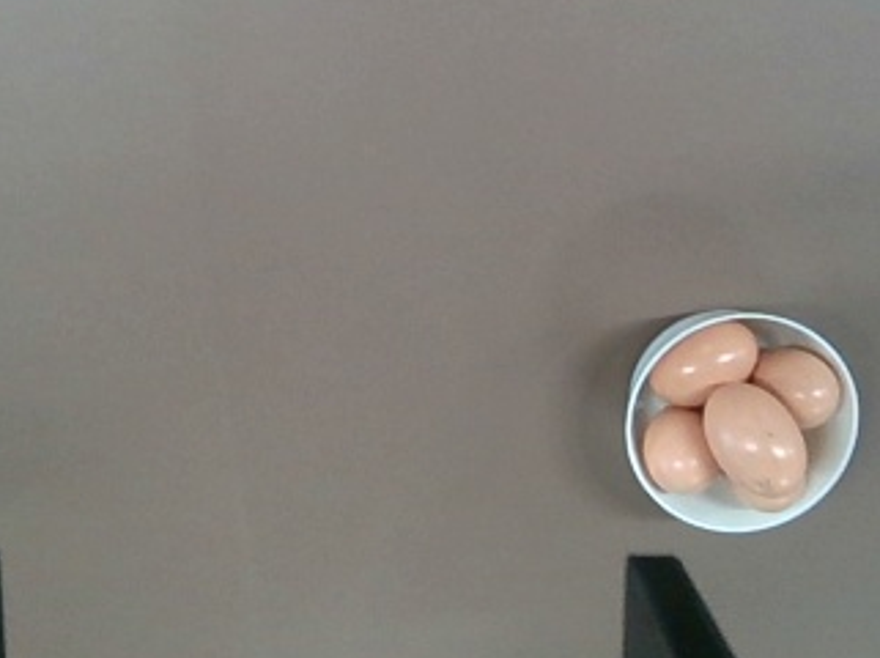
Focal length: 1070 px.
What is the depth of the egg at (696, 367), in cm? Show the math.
Real size ~ 5.6 cm
Edge pixels: (655, 390), (754, 338)
Apparent size = sqrt((754 - 655)**2 + (390 - 338)**2) = 112 px
Distance = focal length * real size / apparent size = 1070 * 5.6 / 112 = 53.5 cm
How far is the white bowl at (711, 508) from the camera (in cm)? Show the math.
Real size ~ 11.7 cm
Edge pixels: (626, 420), (856, 420)
Apparent size = 856 - 626 = 230 px
Distance = focal length * real size / apparent size = 1070 * 11.7 / 230 = 54.4 cm
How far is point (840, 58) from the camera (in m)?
0.545
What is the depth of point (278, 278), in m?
0.570
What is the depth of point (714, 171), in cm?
55.6
